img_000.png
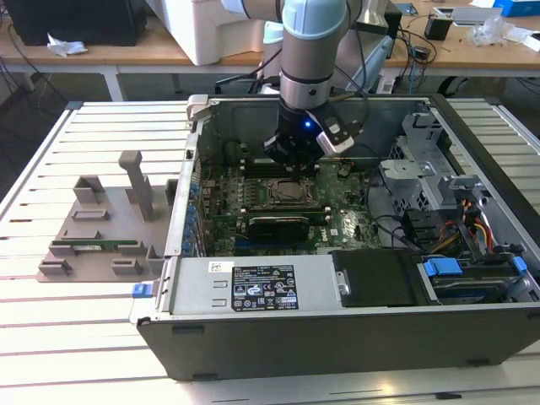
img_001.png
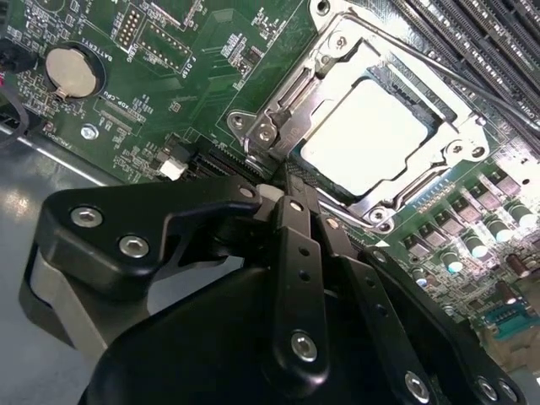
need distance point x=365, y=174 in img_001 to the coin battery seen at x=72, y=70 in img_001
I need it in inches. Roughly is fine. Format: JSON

{"value_in": 5}

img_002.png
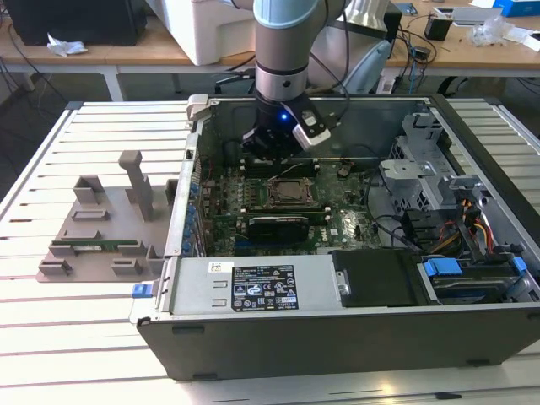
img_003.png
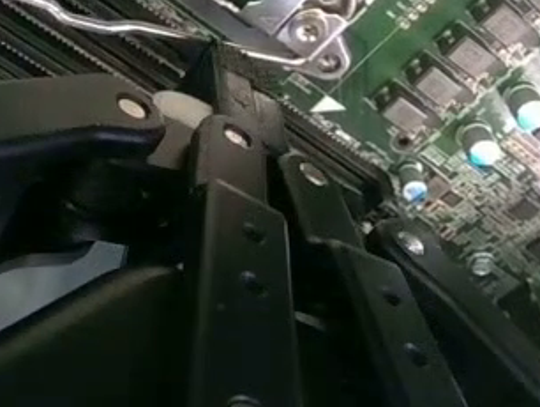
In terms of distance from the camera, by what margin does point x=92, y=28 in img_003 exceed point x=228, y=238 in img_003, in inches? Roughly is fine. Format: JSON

{"value_in": 3}

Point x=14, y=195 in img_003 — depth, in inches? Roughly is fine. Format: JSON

{"value_in": 4}

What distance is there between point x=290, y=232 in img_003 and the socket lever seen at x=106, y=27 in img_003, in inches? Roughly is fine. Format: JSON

{"value_in": 3}

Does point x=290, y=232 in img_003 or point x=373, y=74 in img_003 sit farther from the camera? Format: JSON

{"value": "point x=373, y=74 in img_003"}

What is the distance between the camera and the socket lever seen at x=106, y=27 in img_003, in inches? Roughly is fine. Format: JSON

{"value_in": 6}

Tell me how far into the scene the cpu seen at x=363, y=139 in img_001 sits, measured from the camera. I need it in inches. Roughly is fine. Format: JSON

{"value_in": 6}

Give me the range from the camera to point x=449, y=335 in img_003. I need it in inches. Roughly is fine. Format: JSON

{"value_in": 4}

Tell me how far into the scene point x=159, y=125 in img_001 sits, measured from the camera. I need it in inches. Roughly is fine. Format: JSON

{"value_in": 6}

